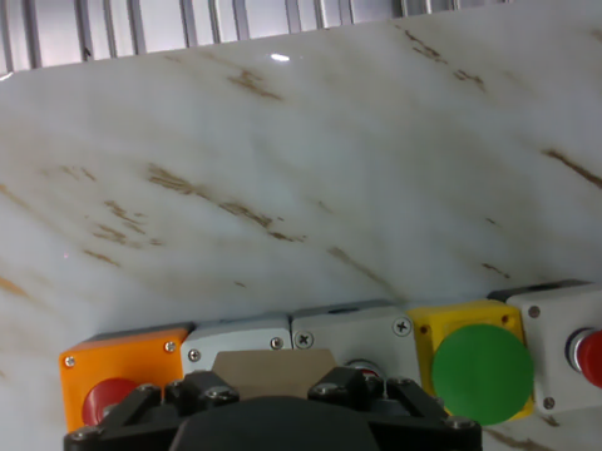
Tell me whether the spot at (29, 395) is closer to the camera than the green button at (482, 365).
no

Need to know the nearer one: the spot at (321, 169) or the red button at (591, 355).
Pretty sure it's the red button at (591, 355).

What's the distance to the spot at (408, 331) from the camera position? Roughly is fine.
346 millimeters, roughly.

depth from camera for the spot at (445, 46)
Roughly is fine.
432 millimeters, roughly.

